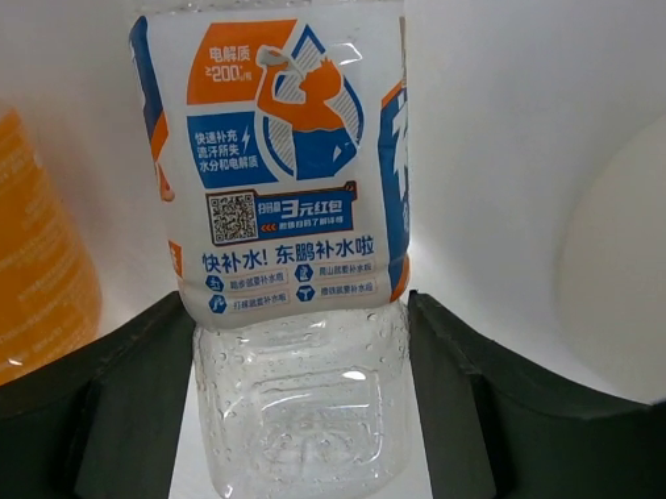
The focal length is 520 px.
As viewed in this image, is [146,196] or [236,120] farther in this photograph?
[146,196]

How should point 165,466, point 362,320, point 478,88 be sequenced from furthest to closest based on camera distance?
point 478,88
point 362,320
point 165,466

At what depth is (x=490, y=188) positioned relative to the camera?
0.725 feet

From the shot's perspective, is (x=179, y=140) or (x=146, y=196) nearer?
(x=179, y=140)

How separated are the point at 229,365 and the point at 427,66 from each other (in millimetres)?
132

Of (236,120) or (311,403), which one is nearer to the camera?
(236,120)

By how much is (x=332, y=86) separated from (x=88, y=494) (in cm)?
9.1

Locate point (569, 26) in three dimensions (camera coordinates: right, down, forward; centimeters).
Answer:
(9.4, -8.9, 20.4)

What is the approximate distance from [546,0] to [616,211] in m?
0.091

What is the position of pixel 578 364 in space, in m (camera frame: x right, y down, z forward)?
(0.125, 0.059, 0.265)

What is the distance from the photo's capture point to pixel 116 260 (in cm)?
19.6

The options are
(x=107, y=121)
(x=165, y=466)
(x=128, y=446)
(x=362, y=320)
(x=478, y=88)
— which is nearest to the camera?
(x=128, y=446)

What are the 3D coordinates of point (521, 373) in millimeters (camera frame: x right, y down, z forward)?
(32, 21, 87)

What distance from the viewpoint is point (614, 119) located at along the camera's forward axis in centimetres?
22.2

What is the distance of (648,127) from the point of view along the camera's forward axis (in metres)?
0.227

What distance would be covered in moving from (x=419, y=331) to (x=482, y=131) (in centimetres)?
11.1

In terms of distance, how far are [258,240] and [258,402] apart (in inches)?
2.19

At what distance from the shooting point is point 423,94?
0.658 feet

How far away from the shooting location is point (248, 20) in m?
0.109

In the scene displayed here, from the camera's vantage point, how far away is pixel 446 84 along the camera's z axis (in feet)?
0.660

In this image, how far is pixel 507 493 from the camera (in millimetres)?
72

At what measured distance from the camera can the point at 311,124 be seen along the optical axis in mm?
116

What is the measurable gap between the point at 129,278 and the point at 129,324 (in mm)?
90
